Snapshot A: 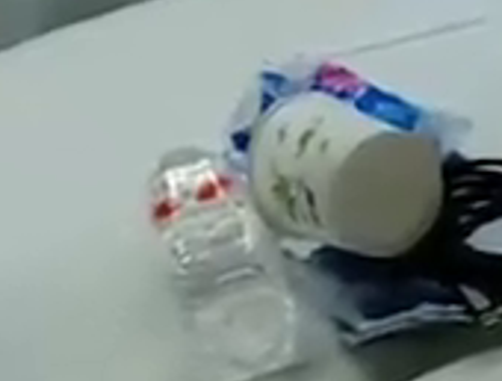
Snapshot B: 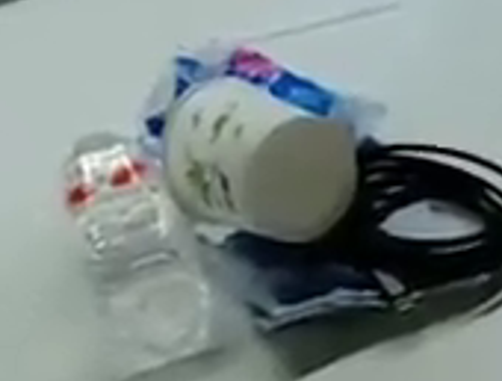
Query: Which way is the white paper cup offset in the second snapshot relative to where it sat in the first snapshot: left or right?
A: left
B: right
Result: A
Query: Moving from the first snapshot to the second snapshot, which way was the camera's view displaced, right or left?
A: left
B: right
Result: B
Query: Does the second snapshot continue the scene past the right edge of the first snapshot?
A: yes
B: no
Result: A
